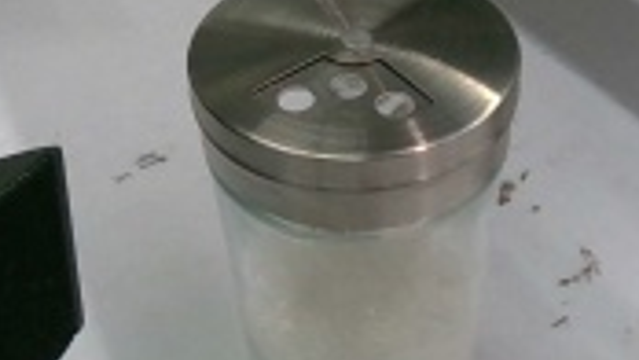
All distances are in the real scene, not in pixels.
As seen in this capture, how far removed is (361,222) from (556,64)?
0.19 m

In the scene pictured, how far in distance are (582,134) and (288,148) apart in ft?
0.55

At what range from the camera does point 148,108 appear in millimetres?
267

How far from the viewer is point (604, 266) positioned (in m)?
0.21

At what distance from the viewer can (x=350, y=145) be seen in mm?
103

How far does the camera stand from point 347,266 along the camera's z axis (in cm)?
11.7

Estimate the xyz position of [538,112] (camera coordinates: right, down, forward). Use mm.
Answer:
(72, -22, 256)

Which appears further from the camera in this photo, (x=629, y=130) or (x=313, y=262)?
(x=629, y=130)

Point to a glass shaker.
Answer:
[358,240]

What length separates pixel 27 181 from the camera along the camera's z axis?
8.5 centimetres

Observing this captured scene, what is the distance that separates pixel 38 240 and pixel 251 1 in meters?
0.06

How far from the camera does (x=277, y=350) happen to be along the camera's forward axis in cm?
14.3

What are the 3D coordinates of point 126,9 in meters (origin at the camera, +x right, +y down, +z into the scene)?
(-0.073, -0.066, 0.311)

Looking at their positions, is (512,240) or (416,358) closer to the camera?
(416,358)

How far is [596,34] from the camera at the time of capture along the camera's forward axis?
0.28 metres

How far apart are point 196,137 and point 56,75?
0.06 m

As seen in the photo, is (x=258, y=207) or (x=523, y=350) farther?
(x=523, y=350)

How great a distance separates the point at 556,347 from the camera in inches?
7.65
